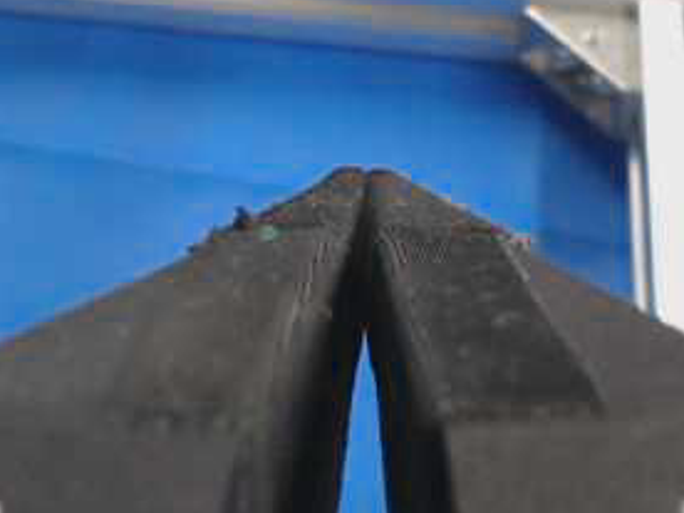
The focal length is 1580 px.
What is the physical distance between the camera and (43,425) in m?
0.077

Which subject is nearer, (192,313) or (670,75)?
(192,313)

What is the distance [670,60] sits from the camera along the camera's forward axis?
40.3cm

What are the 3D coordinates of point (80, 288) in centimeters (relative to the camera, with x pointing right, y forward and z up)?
(-6.3, 38.0, -0.8)

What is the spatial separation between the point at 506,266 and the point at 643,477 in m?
0.045

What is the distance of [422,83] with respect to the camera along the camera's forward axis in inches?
16.92

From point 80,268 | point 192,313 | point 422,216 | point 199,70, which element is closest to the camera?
point 192,313

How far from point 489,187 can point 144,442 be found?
33.8 centimetres

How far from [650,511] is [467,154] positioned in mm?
347

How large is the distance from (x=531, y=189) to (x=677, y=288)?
60 mm

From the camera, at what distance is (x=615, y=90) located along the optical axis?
0.405 metres

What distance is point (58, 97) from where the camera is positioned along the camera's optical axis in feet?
1.368

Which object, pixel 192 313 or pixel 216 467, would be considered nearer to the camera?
pixel 216 467

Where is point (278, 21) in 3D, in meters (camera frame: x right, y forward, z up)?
(-0.017, 0.428, 0.064)

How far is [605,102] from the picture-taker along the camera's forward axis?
1.351 ft

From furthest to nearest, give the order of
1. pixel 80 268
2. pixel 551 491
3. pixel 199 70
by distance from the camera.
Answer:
pixel 199 70 > pixel 80 268 > pixel 551 491

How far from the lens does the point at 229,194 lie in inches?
15.80

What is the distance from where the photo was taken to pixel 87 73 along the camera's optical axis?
0.423 metres

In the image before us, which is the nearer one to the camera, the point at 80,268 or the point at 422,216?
the point at 422,216

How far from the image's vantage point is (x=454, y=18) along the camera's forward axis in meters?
0.429

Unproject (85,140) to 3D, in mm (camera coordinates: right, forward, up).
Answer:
(-67, 409, 30)

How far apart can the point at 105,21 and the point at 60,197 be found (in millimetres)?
63

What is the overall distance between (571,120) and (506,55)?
0.086 feet
